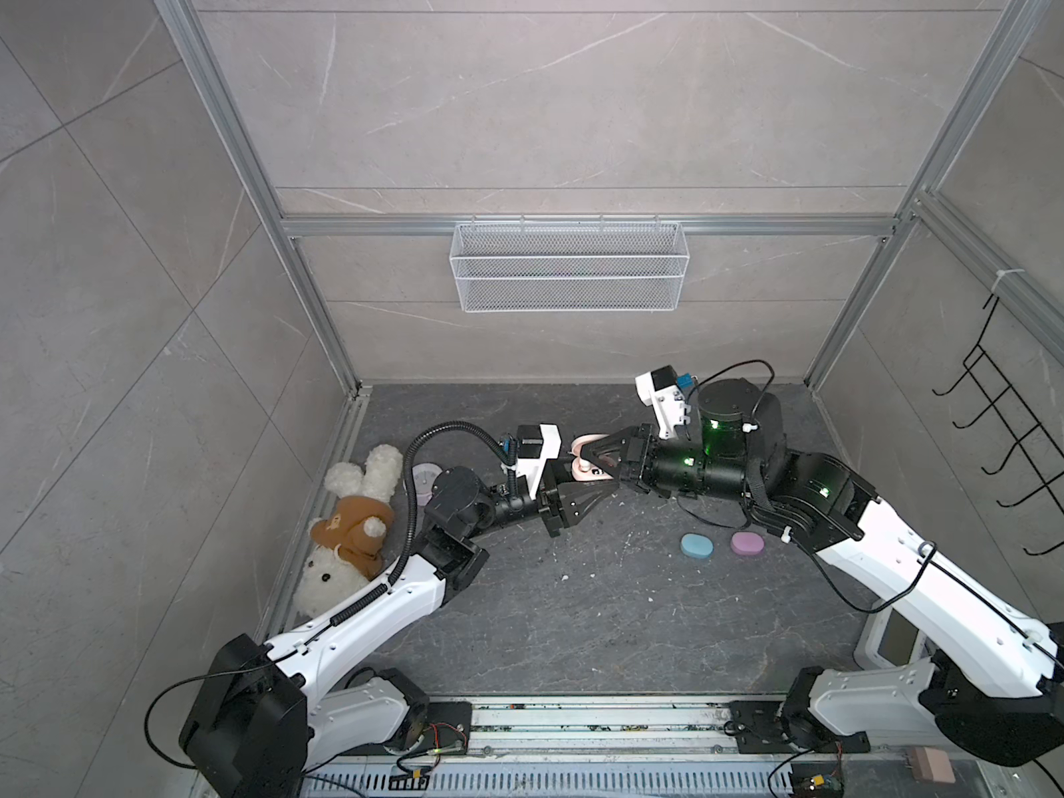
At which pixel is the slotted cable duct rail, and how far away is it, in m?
(604, 747), 0.741 m
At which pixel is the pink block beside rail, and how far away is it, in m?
(927, 764), 0.701 m
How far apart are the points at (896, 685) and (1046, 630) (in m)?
0.17
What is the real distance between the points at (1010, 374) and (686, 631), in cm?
65.0
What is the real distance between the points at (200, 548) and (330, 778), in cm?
40.1
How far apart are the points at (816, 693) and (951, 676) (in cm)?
20.8
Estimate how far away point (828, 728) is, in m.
0.63
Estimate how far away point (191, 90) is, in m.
0.74
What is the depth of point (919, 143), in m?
0.84
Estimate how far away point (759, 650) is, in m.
0.83
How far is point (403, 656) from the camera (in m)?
0.82
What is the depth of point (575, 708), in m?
0.78
